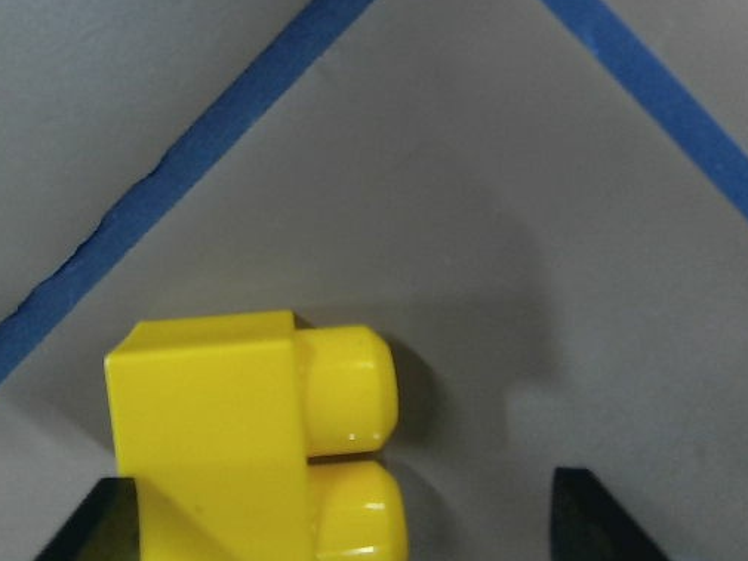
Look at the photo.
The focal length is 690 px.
### Tell me whether the hand should shift up or down, as the wrist camera sees it, to point at the yellow block near (248, 447).
up

### How far across, left or right, is the yellow block near (248, 447) from the jaws?
2.1 centimetres to the left

